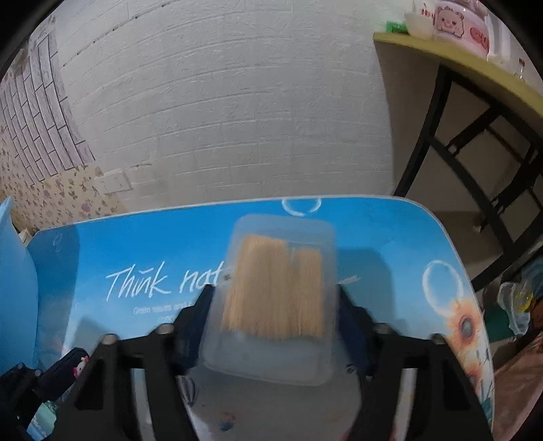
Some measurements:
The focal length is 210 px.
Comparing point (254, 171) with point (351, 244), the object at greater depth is point (254, 171).
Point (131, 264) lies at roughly 140 mm from the camera.
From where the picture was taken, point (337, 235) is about 154 mm away.
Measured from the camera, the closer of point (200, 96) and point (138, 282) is point (138, 282).
